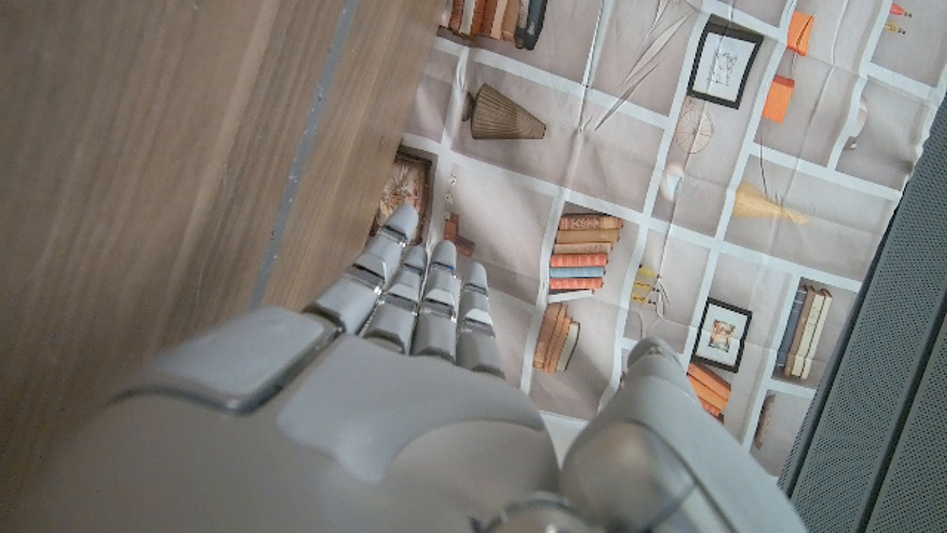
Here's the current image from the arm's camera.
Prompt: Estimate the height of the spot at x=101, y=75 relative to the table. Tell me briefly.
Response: Relative to the table, the height of the spot at x=101, y=75 is 0 mm.

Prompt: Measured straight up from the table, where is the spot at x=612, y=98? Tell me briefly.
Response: The spot at x=612, y=98 is 289 mm above the table.

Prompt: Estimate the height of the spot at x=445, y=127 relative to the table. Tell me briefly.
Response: The spot at x=445, y=127 is 56 mm above the table.

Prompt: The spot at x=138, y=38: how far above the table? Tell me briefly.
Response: The spot at x=138, y=38 is 0 mm above the table.

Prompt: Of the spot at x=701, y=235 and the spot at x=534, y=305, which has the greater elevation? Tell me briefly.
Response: The one that's higher is the spot at x=701, y=235.

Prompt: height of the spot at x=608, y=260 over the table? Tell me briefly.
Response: The spot at x=608, y=260 is 383 mm above the table.

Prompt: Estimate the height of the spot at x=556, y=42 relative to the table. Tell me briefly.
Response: The spot at x=556, y=42 is 176 mm above the table.

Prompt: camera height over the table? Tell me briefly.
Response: The camera is 139 mm above the table.

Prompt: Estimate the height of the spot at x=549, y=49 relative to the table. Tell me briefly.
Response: Relative to the table, the height of the spot at x=549, y=49 is 169 mm.

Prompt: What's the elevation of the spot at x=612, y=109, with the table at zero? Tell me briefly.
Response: Relative to the table, the height of the spot at x=612, y=109 is 296 mm.

